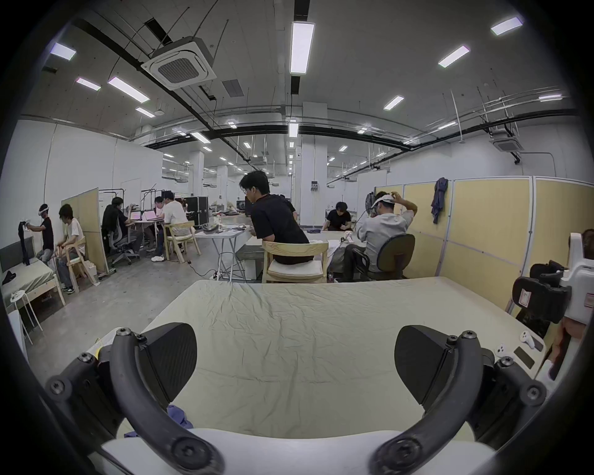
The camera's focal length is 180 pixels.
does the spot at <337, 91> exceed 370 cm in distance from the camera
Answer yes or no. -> Yes
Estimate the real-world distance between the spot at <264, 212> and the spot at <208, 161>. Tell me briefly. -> Estimated: 802 cm.
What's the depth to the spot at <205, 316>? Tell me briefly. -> Its depth is about 71 cm.
